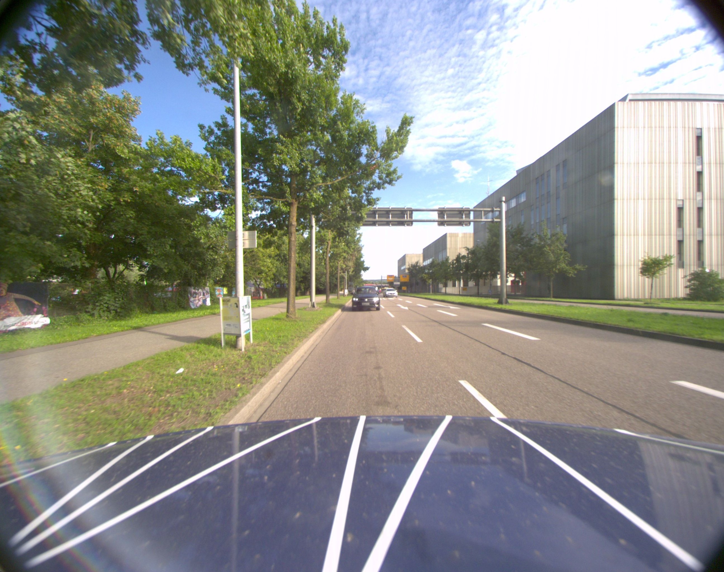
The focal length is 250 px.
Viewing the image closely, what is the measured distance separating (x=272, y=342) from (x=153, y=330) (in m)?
5.11

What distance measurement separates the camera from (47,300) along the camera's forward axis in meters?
9.27

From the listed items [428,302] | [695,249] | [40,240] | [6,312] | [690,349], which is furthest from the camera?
[695,249]

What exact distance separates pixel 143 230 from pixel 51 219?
3.81 metres

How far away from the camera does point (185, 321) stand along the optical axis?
436 inches

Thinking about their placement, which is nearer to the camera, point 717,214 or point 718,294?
point 718,294

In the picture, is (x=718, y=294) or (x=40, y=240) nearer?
(x=40, y=240)

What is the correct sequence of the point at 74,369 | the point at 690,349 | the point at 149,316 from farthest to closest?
the point at 149,316
the point at 690,349
the point at 74,369

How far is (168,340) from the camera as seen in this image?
750cm

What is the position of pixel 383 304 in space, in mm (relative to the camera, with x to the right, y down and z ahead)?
(1827, 1431, 22660)

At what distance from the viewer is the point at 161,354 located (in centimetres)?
610

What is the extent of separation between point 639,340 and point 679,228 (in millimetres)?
38963

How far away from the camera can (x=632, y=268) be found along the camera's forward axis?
1188 inches

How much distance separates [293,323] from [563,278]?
4312 centimetres

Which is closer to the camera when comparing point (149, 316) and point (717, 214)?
point (149, 316)

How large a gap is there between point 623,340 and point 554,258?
2811cm

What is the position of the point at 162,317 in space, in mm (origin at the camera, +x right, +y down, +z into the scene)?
(-10362, 1470, 13131)

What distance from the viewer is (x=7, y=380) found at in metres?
4.29

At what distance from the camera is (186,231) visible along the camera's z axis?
1327cm

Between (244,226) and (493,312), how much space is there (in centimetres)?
1375

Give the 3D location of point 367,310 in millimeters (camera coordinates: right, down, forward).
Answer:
(263, 1518, 18019)

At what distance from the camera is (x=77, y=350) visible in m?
6.20

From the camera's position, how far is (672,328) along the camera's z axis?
766cm
